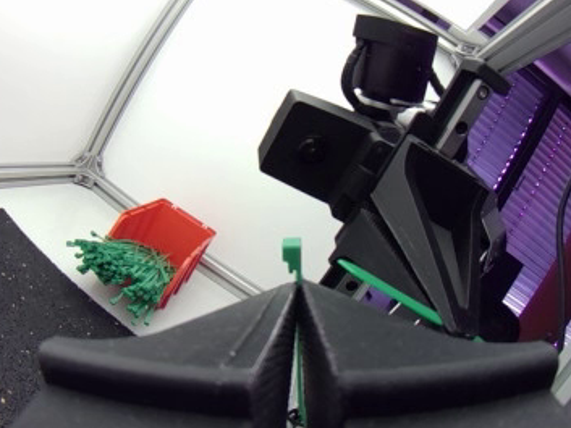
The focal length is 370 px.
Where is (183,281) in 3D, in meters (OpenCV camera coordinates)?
(-0.212, 0.143, 0.736)

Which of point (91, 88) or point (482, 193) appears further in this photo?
point (91, 88)

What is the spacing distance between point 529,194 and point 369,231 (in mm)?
2735

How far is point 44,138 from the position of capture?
2.277 feet

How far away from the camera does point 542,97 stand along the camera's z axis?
2.122 meters

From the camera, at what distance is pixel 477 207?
14.8 centimetres

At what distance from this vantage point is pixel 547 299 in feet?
6.149

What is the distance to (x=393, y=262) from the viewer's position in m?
0.133

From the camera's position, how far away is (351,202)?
0.183 meters

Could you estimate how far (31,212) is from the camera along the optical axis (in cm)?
59.8

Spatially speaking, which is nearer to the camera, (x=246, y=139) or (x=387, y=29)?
(x=387, y=29)

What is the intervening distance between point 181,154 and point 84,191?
0.899 ft

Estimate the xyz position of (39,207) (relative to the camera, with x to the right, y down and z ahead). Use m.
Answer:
(-0.504, -0.006, 0.631)

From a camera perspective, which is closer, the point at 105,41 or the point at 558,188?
the point at 105,41

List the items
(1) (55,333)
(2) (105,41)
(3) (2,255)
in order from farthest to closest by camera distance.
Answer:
(2) (105,41), (3) (2,255), (1) (55,333)

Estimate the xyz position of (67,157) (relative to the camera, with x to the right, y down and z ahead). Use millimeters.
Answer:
(-560, -137, 814)

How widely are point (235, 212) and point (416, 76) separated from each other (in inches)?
26.57

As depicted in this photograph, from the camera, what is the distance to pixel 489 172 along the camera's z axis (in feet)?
7.525

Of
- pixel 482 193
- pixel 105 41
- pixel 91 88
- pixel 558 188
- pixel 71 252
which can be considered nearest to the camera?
pixel 482 193

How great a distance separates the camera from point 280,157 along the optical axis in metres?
0.184

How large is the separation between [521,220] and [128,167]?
255.9cm

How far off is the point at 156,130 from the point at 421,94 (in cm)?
76.5

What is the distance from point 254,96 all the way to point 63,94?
0.446 metres
